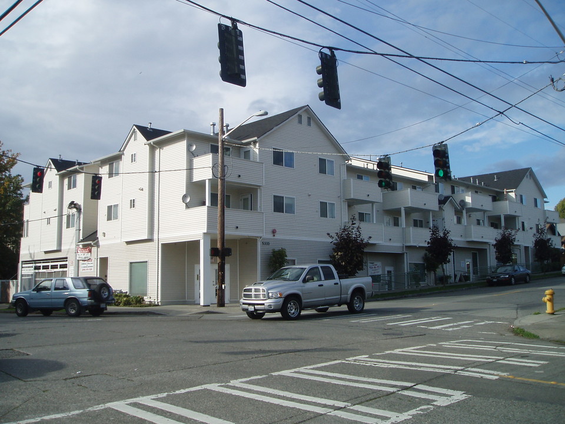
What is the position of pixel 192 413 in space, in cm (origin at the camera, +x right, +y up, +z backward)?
(-107, -239, -628)

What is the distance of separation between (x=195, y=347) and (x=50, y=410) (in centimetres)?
526

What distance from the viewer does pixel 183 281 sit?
31.7 m

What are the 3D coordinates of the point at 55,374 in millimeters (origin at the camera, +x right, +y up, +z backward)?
(-3819, -2722, -8875)

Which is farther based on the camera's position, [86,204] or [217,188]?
[86,204]

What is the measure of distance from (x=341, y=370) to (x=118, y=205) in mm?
29085

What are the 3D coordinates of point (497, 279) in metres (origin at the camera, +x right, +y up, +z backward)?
(16.07, -5.05, -39.59)

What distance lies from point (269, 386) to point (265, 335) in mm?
5959

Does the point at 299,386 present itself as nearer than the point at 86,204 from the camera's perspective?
Yes

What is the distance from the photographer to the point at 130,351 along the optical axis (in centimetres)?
1118

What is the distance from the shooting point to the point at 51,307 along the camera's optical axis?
22.9 meters

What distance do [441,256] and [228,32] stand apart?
34128mm

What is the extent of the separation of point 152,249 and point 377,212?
18410 mm

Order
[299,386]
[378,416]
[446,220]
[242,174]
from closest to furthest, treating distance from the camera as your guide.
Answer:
[378,416]
[299,386]
[242,174]
[446,220]

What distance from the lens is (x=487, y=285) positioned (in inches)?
1604

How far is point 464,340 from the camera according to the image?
12836 millimetres

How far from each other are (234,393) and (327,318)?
11.5 meters

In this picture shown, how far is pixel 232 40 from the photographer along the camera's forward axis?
36.0 feet

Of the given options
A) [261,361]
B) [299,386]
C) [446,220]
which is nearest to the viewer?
[299,386]

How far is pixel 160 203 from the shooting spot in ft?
103

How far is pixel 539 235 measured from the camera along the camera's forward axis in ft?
193

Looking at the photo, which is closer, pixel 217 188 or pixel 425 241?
pixel 217 188

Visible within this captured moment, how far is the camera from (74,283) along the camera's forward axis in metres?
22.6
